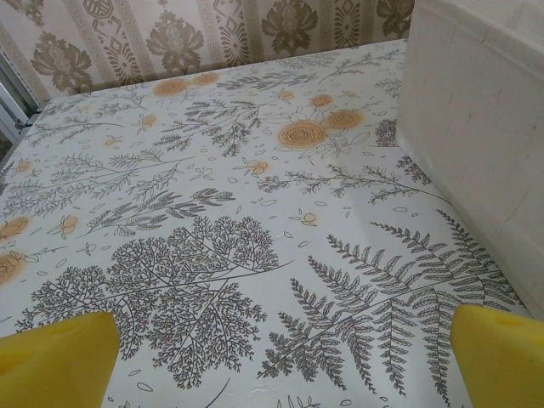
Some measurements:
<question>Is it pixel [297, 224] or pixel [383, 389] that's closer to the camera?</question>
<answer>pixel [383, 389]</answer>
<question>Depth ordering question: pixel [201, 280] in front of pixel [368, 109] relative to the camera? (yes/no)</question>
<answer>yes</answer>
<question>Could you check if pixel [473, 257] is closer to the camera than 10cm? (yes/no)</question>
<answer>no</answer>
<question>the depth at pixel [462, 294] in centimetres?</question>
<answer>17.1cm</answer>
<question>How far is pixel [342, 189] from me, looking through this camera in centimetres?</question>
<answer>23.3cm</answer>
